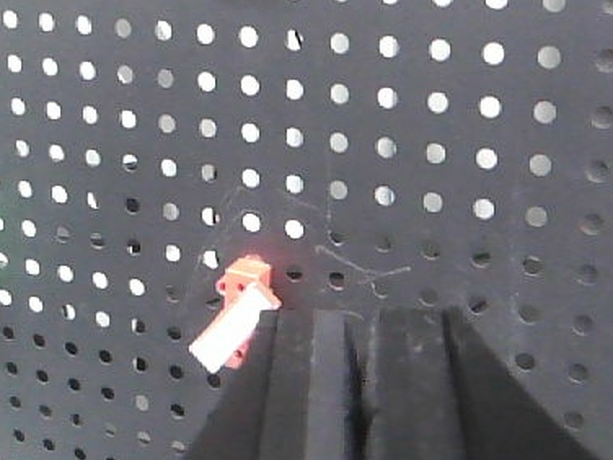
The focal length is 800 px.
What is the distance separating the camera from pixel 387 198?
255 millimetres

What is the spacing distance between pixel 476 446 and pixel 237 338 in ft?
0.653

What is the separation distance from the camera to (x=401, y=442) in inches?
3.31

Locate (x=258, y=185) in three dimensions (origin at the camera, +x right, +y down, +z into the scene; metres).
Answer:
(-0.016, -0.015, 0.273)

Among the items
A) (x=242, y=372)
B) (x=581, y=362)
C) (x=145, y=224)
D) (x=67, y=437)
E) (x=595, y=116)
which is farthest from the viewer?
(x=67, y=437)

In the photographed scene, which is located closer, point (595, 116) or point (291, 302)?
point (595, 116)

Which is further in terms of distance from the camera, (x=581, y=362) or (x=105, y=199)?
(x=105, y=199)

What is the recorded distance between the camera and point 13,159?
1.025 feet

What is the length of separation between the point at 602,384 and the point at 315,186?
0.353ft

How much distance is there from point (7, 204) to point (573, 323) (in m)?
0.214

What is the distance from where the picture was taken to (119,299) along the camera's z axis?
313 millimetres

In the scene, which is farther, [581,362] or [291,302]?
[291,302]

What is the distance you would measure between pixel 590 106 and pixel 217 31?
0.395 feet

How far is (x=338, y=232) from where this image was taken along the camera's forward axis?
0.265 metres

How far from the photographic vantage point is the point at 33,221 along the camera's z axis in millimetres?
319

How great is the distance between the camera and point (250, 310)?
0.272 metres

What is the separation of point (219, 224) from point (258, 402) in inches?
7.66

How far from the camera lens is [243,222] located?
0.918ft

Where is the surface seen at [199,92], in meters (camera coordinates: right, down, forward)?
(-0.036, -0.046, 0.270)

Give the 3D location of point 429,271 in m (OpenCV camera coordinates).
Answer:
(0.039, 0.013, 0.257)

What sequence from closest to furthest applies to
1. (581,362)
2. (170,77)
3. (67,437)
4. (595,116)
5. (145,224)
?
(595,116), (581,362), (170,77), (145,224), (67,437)

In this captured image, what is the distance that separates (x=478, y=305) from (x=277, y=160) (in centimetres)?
8.0

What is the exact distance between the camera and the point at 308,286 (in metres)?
0.277
